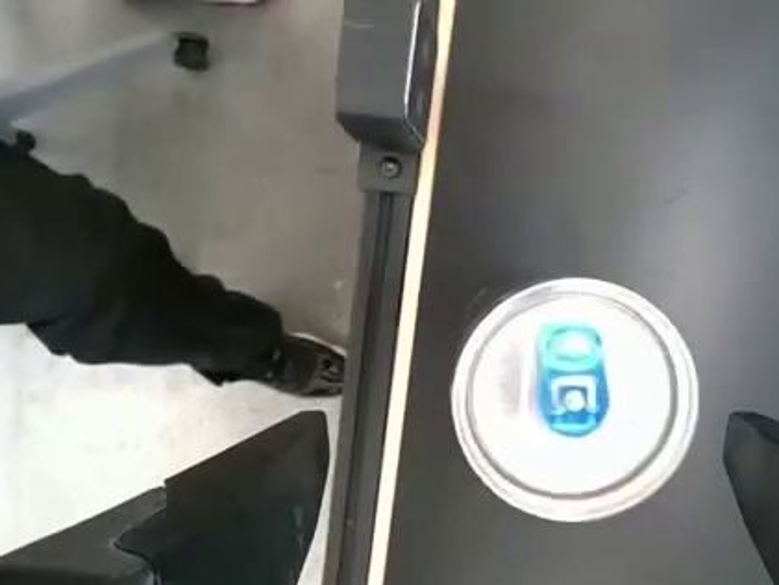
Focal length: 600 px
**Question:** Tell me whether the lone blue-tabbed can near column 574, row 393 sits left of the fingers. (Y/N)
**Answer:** N.

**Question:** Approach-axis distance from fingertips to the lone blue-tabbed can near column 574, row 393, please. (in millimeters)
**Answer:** Approximately 20mm.

